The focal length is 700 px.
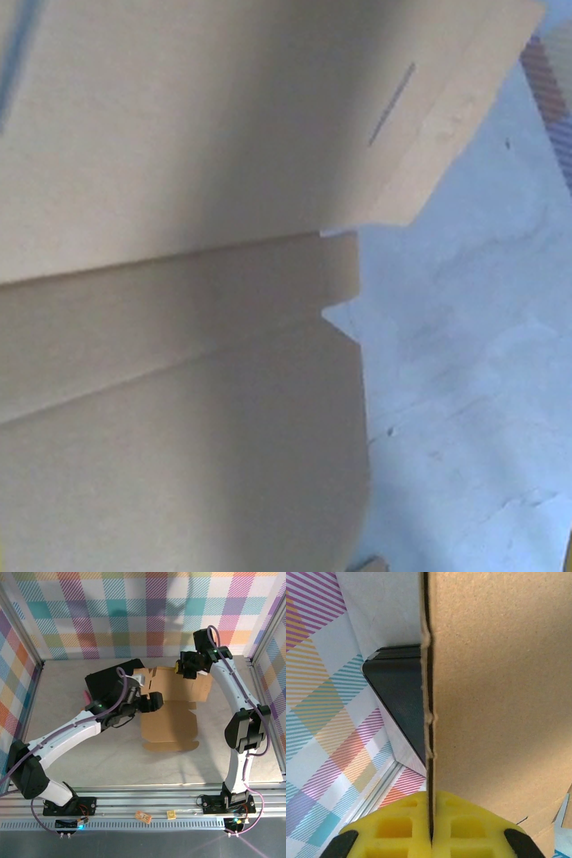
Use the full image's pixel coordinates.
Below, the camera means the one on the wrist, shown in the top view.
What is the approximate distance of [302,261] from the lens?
339 millimetres

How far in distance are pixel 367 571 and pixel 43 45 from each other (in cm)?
32.1

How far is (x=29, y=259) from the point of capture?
0.655ft

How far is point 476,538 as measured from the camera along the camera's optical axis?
1.411 feet

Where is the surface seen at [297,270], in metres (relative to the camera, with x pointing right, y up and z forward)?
(0.005, 0.007, 0.337)

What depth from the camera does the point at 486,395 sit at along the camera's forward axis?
477 mm

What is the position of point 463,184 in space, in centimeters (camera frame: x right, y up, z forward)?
(13.6, 7.8, 54.0)

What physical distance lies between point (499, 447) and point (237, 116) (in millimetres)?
328

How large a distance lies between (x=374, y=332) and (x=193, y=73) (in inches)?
10.48

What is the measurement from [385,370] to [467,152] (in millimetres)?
216

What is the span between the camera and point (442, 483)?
43.0 centimetres

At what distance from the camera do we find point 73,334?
0.737 feet

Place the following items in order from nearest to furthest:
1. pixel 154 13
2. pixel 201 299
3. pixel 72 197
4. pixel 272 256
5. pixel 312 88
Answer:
pixel 154 13
pixel 72 197
pixel 312 88
pixel 201 299
pixel 272 256

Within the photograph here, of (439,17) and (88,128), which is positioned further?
(439,17)

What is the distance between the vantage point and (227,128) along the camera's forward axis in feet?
0.759

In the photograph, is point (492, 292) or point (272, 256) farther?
point (492, 292)

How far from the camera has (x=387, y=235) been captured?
1.557 feet
